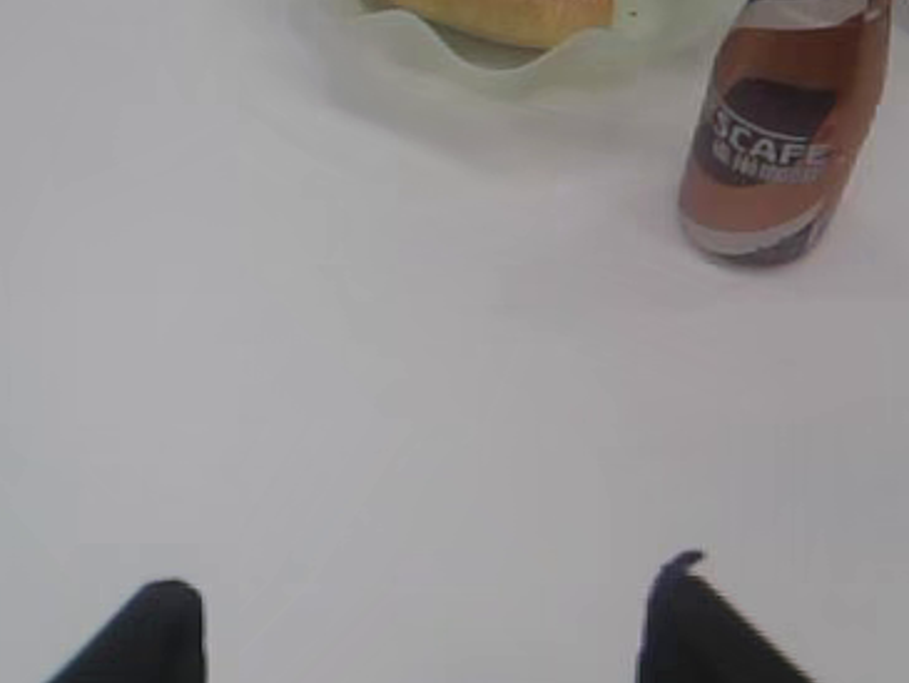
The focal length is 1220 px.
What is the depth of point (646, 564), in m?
0.379
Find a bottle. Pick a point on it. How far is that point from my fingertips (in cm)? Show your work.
Where the fingertips would meet: pixel (421, 666), depth ≈ 12.0 cm
Bottle: pixel (800, 66), depth ≈ 38.8 cm
Forward = object depth - fingertip depth = 38.8 - 12.0 = 26.8 cm
Right of the fingertips ≈ 12.5 cm
Down from the fingertips ≈ -11.9 cm
Distance = √(forward² + right² + down²) = √(26.8² + 12.5² + (-11.9)²) = 31.9 cm
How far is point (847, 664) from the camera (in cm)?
35.9
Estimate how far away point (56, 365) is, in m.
0.426
